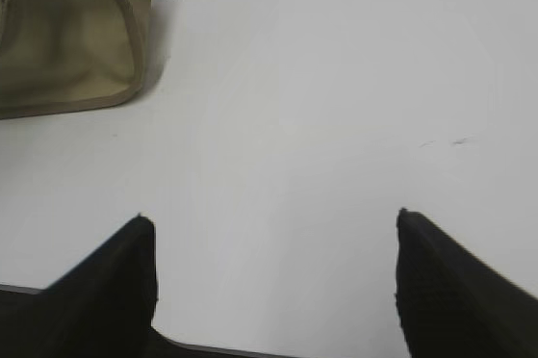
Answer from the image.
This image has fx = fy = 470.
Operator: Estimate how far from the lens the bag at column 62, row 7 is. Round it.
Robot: 37 centimetres
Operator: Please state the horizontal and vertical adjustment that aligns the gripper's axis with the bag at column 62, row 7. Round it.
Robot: 16 centimetres to the left, 2 centimetres up
